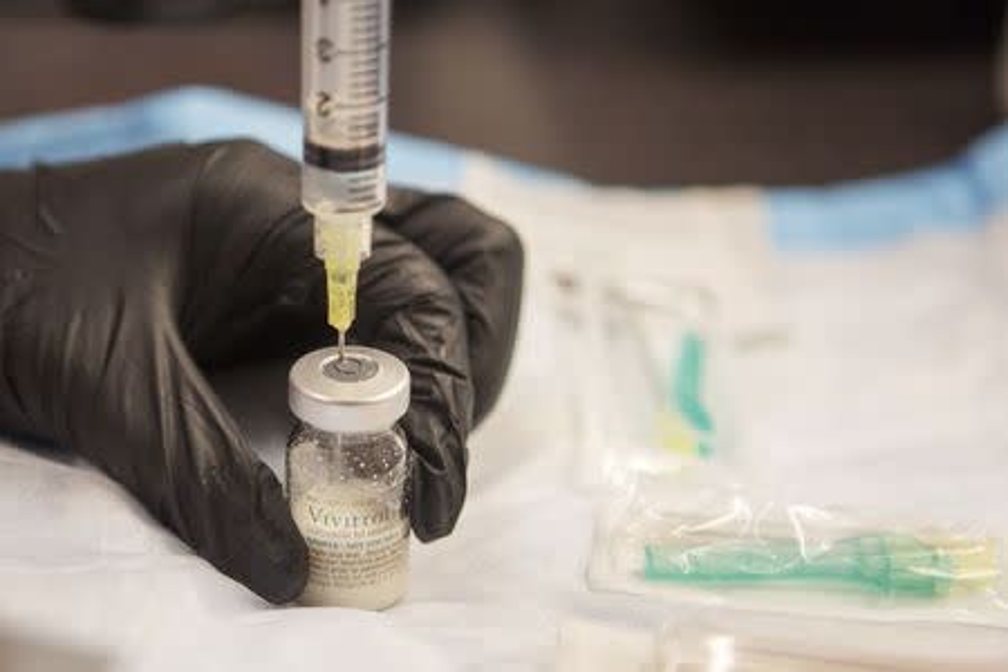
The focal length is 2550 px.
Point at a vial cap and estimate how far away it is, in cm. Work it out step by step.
Location: (350, 390)
Endpoints: (290, 388), (408, 390)
Apparent size = √((408 - 290)² + (390 - 388)²) = 118 px
Physical size ≈ 2.0 cm
Depth = focal length × physical size / apparent size = 2550 × 2.0 / 118 = 43.2 cm
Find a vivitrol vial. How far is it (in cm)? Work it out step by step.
Location: (350, 476)
Endpoints: (346, 350), (357, 608)
Apparent size = √((357 - 346)² + (608 - 350)²) = 258 px
Physical size ≈ 4.5 cm
Depth = focal length × physical size / apparent size = 2550 × 4.5 / 258 = 44.5 cm
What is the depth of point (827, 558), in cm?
46.6
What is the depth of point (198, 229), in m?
0.484
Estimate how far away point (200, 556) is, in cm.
45.4
